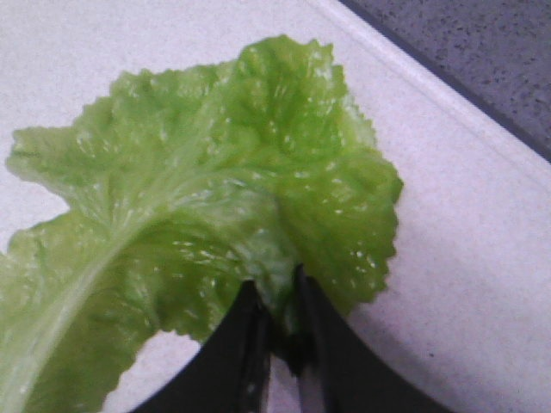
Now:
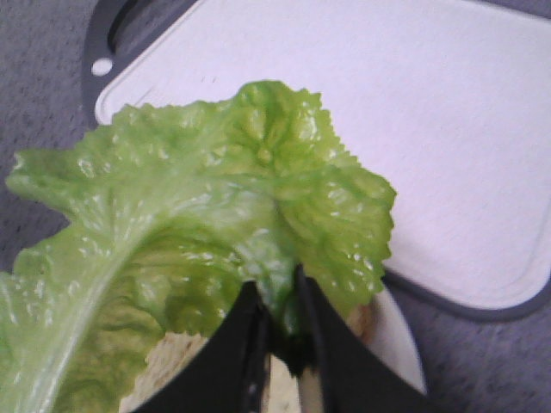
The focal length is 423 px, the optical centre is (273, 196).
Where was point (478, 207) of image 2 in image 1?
out of view
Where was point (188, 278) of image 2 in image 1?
moved
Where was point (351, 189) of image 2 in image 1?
moved
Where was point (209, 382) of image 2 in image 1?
on the gripper
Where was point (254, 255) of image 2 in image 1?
moved
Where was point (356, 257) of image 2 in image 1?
moved
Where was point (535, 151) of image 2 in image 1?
out of view
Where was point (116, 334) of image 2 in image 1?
moved
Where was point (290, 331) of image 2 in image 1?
on the gripper
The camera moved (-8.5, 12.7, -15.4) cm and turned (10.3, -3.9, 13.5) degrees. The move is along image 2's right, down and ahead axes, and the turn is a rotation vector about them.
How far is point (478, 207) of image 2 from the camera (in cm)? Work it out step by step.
Same point in image 1: out of view, so can't triangulate
Depth: about 23.8 cm
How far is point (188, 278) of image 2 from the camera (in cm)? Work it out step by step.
Same point in image 1: it moved, so can't triangulate
Depth: about 12.2 cm
